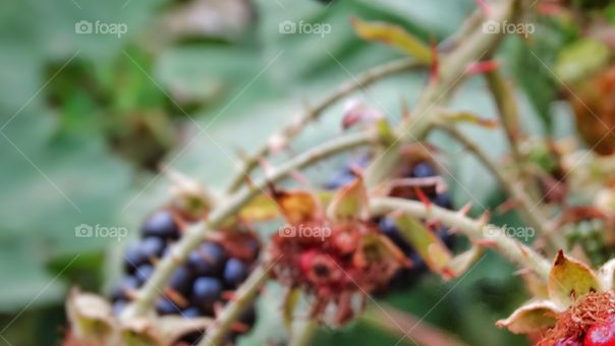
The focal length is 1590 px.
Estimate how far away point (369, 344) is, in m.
0.211
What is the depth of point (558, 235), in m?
0.173
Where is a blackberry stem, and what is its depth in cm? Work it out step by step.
Position in the image: (228, 215)
Edge pixels: (122, 314), (373, 131)
Span in the image = sqrt((373 - 122)**2 + (314 - 131)**2) = 311 px
Real span ~ 3.3 cm
Distance from the camera = focal length * real span / span in the image = 1590 * 3.3 / 311 = 16.9 cm
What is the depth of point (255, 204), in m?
0.174
